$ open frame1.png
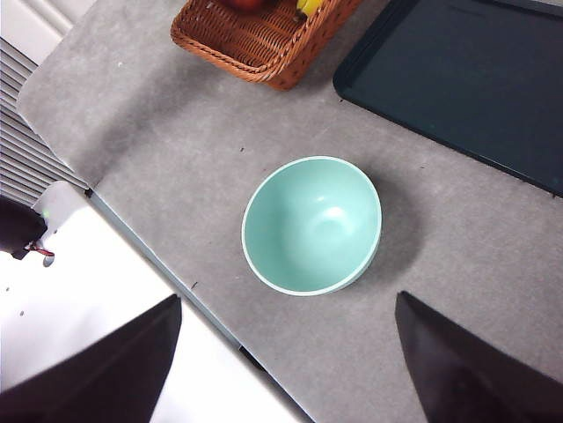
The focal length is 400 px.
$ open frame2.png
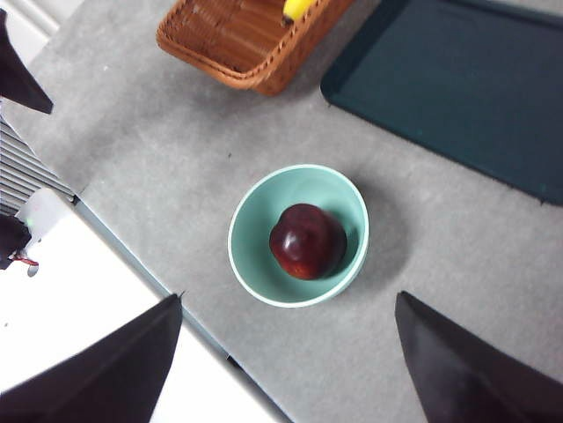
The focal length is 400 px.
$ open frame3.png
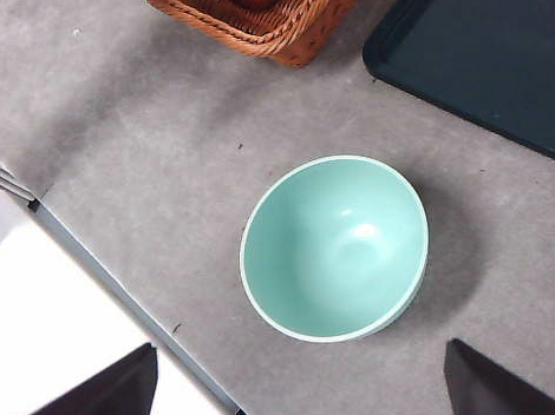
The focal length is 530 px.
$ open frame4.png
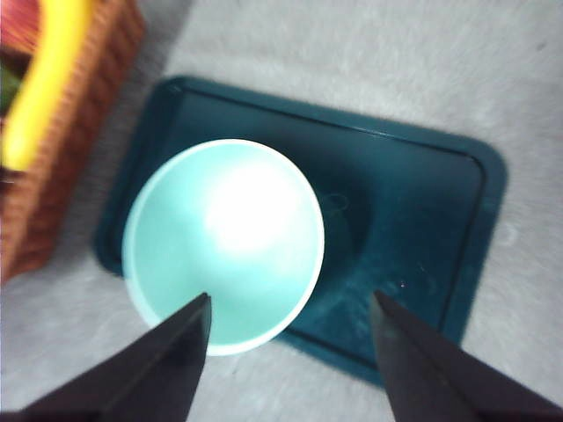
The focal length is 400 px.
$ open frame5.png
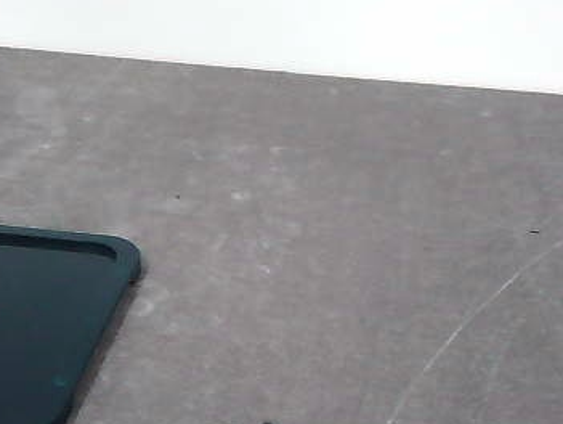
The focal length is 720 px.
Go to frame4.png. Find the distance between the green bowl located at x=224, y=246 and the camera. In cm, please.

28.3 centimeters

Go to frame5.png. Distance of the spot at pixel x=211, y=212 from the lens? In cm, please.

44.8 centimeters

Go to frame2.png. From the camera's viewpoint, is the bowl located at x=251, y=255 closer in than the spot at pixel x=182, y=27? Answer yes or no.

yes

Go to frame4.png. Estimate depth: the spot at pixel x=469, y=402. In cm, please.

6.8 centimeters

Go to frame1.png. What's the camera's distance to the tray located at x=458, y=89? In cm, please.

37.2 centimeters

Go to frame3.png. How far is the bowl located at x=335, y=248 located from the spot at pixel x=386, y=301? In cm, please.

5.7 centimeters

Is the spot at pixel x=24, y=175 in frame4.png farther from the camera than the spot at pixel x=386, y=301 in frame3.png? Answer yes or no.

no

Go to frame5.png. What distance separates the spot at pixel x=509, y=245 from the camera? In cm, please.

44.0 centimeters

